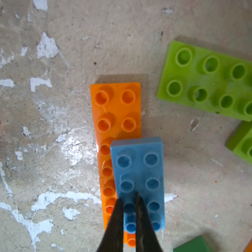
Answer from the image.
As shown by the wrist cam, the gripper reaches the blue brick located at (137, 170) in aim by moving up.
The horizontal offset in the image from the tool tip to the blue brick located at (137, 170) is 0.005 m right.
